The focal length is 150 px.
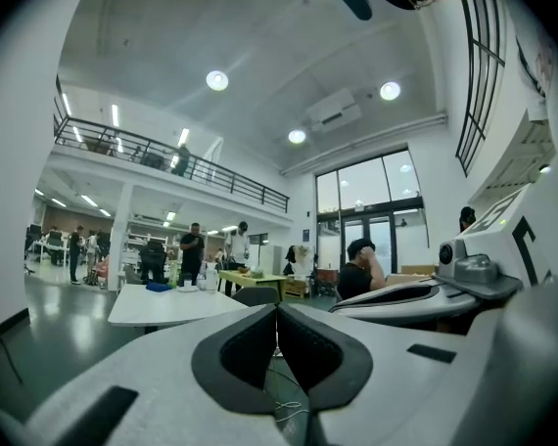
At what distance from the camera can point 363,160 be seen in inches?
184.31

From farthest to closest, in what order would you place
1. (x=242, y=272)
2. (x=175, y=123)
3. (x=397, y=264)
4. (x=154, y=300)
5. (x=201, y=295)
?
1. (x=175, y=123)
2. (x=397, y=264)
3. (x=242, y=272)
4. (x=201, y=295)
5. (x=154, y=300)

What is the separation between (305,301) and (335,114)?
16.379 feet

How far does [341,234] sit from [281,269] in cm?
270.2

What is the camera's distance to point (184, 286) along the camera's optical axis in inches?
37.00

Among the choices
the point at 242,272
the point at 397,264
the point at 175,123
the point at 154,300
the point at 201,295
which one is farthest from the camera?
the point at 175,123

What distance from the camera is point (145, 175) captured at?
8.640ft

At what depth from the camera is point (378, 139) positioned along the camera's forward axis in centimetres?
390.9

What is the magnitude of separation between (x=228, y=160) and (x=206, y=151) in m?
1.854

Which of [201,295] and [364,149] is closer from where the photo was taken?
[201,295]

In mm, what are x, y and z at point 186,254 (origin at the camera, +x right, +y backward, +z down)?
(-1871, -2645, 632)

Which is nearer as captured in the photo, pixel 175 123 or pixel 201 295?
pixel 201 295

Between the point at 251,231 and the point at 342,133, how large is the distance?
545.2 cm

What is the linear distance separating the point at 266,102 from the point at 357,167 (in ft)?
12.156

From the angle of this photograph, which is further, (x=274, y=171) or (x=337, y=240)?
(x=274, y=171)

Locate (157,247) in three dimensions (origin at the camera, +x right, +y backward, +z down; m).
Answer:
(-2.113, -2.095, 0.413)

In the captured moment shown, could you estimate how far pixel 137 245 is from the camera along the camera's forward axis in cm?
239.0

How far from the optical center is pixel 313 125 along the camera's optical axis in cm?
452.9

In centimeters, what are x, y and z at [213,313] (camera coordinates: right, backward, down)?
(-32.8, -63.3, 45.8)

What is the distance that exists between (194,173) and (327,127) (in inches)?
169.56

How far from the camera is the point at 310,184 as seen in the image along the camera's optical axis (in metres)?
5.755

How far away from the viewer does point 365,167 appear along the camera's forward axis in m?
4.611

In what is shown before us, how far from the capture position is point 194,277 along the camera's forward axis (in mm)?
2692
